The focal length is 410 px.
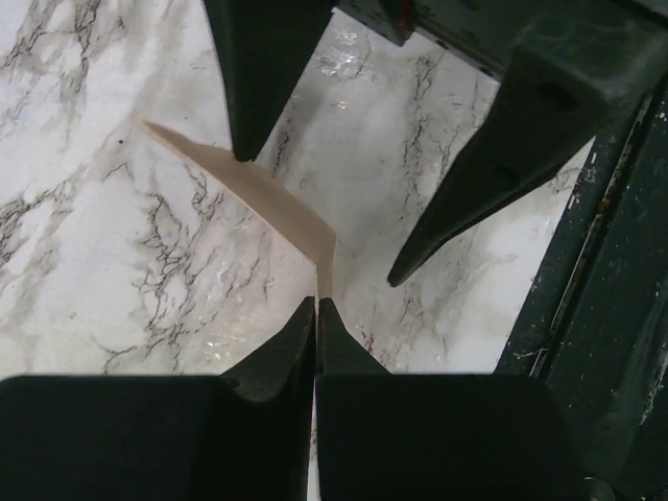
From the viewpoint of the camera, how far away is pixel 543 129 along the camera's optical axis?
8.1 cm

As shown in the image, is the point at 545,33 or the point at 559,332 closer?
the point at 545,33

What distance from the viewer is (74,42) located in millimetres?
238

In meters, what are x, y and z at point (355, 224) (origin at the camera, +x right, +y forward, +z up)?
(0.011, 0.242, 0.018)

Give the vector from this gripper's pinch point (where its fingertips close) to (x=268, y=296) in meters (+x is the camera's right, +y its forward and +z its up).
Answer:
(-0.034, 0.091, -0.005)

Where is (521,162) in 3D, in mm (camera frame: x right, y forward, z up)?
(43, 94, 22)

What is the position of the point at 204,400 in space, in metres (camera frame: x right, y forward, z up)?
(-0.011, 0.034, -0.012)

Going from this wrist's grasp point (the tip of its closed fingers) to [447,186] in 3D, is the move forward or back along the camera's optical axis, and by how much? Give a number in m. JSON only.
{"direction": "back", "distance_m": 0.031}

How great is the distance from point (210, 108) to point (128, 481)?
0.24m

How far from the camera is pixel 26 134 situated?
0.24m

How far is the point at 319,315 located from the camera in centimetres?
12.5

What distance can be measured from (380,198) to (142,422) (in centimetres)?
22.0

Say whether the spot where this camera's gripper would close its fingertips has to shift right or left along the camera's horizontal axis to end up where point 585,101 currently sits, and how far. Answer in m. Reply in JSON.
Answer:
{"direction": "right", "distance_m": 0.048}

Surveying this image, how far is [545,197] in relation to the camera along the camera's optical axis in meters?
0.24

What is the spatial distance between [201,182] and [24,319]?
131 millimetres

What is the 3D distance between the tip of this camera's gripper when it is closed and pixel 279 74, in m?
0.10

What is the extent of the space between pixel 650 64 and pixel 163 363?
24.9 centimetres

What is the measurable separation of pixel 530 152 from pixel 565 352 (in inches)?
7.96

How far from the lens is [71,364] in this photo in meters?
0.24

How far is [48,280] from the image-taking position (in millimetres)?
236

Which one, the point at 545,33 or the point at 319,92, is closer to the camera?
the point at 545,33

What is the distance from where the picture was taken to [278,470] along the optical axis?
6.1 cm

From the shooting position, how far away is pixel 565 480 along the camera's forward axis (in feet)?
0.09

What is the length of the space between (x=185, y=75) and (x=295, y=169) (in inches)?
3.38

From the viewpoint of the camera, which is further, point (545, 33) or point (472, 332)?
point (472, 332)
